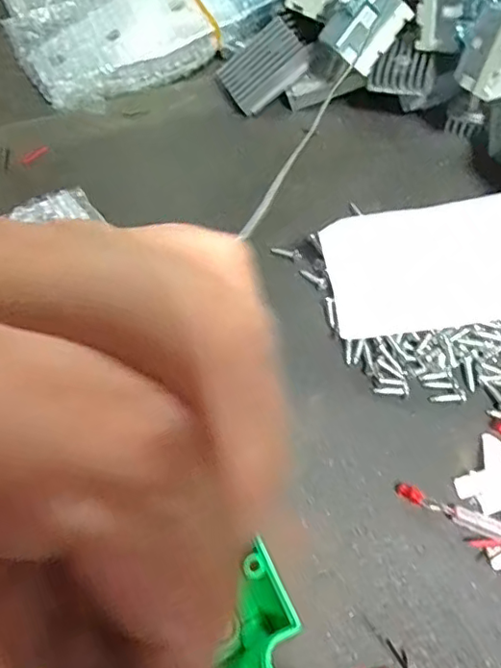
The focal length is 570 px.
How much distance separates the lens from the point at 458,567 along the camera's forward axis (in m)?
0.21

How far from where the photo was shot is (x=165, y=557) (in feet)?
0.21

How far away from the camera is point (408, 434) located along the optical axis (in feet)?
0.74

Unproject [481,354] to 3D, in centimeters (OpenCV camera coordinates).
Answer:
(9.7, 0.8, 23.9)

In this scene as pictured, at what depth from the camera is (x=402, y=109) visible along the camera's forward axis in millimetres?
302

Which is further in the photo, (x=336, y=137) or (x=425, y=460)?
(x=336, y=137)

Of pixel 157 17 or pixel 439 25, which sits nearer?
pixel 439 25

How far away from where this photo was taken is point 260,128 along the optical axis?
30.7 centimetres

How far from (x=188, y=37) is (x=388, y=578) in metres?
0.29

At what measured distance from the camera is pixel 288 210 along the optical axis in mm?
275

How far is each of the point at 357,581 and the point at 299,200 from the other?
173 mm

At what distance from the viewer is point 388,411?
0.23 meters

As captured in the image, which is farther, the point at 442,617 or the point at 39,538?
the point at 442,617

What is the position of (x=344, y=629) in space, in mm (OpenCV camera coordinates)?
(32, 100, 198)

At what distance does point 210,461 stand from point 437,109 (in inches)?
11.41

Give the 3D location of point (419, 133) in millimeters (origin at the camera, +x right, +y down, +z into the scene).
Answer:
(93, -110, 306)

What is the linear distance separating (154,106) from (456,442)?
0.23 m

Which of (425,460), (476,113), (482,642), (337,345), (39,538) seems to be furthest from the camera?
(476,113)

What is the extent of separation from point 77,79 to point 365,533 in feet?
0.89

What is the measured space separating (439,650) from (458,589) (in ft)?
0.07

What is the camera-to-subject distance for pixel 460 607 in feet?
0.66

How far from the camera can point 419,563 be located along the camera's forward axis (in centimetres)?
20.8

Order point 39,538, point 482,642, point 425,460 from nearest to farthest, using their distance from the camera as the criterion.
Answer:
point 39,538, point 482,642, point 425,460
